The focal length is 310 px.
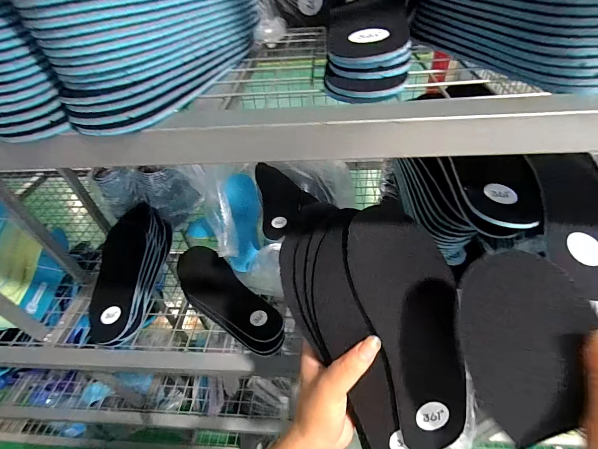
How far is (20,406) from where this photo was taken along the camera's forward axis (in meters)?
0.794

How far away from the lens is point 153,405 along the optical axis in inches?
30.43

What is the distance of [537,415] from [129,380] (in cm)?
103.1

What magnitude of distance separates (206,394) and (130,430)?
31.6 cm

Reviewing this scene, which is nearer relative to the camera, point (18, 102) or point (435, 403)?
point (18, 102)

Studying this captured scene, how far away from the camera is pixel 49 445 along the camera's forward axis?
1040 mm

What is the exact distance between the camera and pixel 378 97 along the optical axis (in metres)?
0.195

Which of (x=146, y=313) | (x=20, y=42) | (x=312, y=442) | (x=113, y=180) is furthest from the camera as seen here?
(x=113, y=180)

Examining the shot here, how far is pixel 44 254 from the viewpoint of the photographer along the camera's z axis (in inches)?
22.23

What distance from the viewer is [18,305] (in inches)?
19.48

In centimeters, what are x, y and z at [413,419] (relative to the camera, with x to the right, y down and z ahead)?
(9.5, 16.0, 25.3)

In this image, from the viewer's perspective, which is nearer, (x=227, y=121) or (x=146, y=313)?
(x=227, y=121)

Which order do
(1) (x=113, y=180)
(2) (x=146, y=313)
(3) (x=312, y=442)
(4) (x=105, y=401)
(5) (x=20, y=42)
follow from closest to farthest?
(5) (x=20, y=42), (3) (x=312, y=442), (2) (x=146, y=313), (1) (x=113, y=180), (4) (x=105, y=401)

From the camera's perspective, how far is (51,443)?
3.435 ft

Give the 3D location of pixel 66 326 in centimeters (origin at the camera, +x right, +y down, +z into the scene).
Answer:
(-38.7, 17.0, 51.2)

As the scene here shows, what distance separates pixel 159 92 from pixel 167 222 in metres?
0.494

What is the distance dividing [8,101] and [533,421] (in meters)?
0.368

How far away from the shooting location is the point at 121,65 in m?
0.179

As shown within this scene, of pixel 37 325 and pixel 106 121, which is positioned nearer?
pixel 106 121

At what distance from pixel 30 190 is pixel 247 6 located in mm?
906

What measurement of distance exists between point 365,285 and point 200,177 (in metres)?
0.494

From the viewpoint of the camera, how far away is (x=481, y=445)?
0.648 m

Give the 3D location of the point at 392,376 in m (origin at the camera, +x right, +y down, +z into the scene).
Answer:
(0.075, 0.123, 0.249)
